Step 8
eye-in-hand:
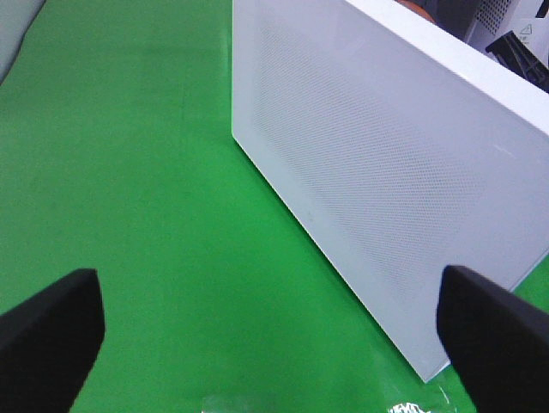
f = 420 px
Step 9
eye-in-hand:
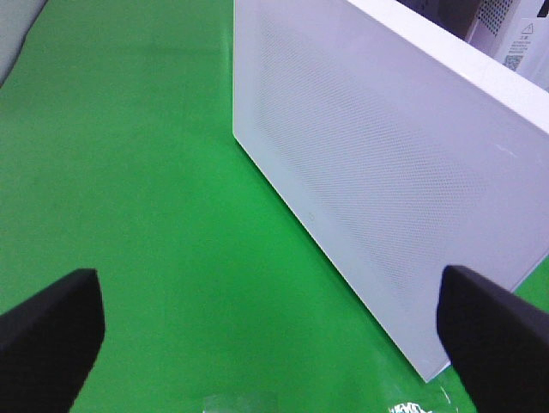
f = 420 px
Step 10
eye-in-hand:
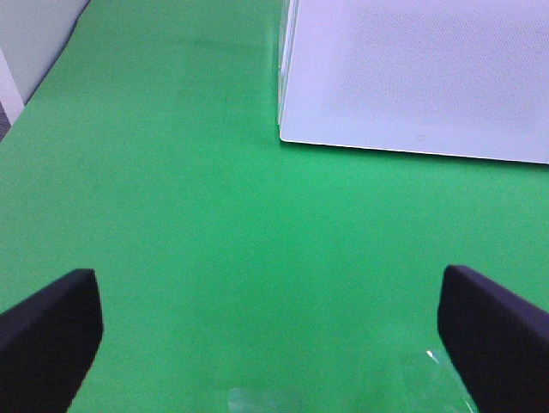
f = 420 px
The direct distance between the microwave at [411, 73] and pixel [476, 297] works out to 14.9 inches.
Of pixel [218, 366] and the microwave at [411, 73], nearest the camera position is pixel [218, 366].
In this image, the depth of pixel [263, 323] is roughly 14.7 inches.
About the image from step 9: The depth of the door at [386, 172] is 12.1 inches.
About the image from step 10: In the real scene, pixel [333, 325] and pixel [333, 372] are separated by 1.6 inches, point to point.
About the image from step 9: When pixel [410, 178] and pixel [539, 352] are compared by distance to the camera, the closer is pixel [539, 352].
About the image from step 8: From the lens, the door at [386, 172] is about 12.0 inches away.
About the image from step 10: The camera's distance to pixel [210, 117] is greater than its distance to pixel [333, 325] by 7.1 inches.
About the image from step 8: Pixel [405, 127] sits 10.8 inches from the camera.
